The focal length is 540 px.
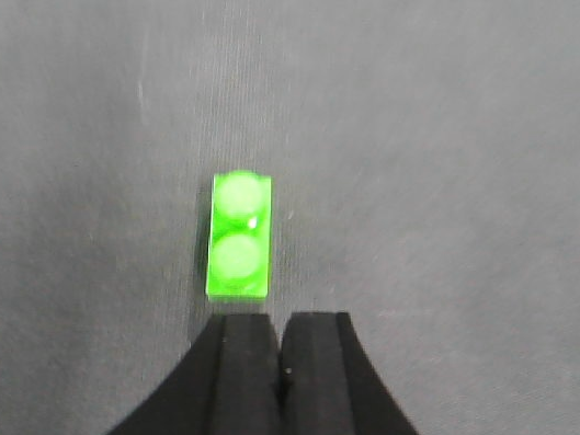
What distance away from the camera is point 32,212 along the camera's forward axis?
0.996 feet

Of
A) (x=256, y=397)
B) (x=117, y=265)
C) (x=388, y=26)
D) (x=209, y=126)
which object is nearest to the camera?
(x=256, y=397)

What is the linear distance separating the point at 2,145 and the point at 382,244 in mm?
228

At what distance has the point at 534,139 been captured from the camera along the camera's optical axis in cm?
35.0

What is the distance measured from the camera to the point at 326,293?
1.020 ft

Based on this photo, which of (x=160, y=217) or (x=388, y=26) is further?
(x=388, y=26)

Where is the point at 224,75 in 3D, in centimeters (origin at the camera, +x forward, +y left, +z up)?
(33.7, 4.1, 9.0)

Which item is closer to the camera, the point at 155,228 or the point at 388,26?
the point at 155,228

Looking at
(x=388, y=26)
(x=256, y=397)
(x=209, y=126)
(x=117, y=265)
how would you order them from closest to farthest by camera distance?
(x=256, y=397), (x=117, y=265), (x=209, y=126), (x=388, y=26)

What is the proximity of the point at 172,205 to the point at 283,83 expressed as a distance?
0.10 meters

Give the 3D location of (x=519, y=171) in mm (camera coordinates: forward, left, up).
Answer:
(342, -141, 29)

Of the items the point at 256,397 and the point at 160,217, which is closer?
the point at 256,397

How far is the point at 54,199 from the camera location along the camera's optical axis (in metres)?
0.31

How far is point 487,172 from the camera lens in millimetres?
339

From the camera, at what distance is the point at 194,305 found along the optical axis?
30.2cm

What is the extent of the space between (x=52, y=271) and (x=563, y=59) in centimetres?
35.0

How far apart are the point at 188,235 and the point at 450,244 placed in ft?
0.50

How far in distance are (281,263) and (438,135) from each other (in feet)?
0.42

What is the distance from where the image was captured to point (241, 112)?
0.33m

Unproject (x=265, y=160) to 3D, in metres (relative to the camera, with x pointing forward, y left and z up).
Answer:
(0.326, 0.015, 0.035)

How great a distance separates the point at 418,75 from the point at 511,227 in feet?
0.37

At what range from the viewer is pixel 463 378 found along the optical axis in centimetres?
30.3

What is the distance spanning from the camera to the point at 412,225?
32.3 centimetres
